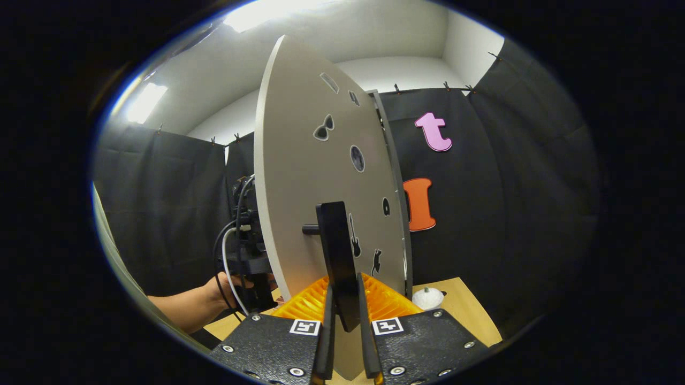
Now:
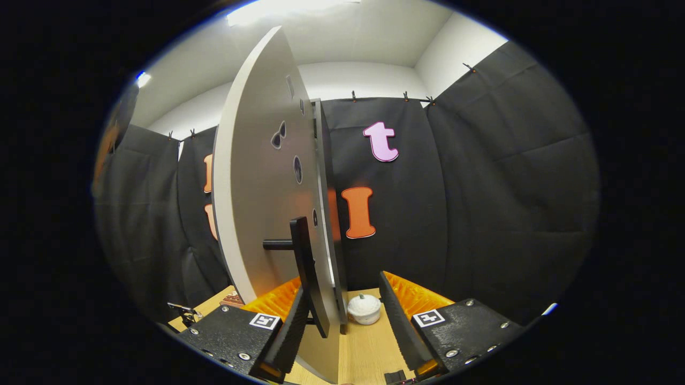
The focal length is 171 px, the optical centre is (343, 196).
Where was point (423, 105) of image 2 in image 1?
[464, 93]
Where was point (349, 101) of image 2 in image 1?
[394, 94]
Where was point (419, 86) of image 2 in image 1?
[454, 76]
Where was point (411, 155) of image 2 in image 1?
[464, 144]
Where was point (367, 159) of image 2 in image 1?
[423, 149]
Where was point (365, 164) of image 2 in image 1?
[421, 155]
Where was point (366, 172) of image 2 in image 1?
[424, 162]
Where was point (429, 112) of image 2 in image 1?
[472, 100]
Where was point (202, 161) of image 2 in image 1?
[250, 163]
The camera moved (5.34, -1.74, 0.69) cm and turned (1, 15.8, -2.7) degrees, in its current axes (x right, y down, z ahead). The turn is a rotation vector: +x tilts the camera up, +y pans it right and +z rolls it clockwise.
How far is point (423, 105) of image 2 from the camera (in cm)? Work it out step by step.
Match in image 1: (464, 93)
Lens distortion: too large to triangulate
Depth by eye ~ 68.0 cm
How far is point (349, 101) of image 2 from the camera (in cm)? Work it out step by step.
Match in image 1: (394, 94)
Lens distortion: too large to triangulate
Depth by eye ~ 66.2 cm
